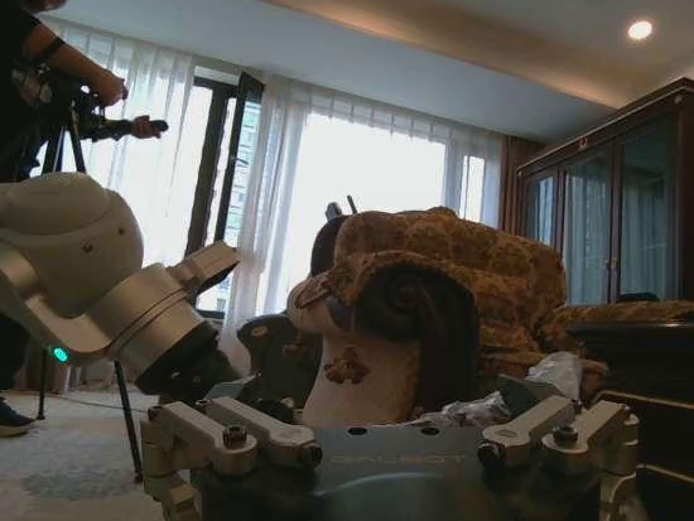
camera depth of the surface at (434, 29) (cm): 309.2
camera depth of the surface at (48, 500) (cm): 111.2
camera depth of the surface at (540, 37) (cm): 316.8
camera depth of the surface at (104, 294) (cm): 34.3
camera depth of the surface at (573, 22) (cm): 298.1
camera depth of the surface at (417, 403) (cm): 113.1
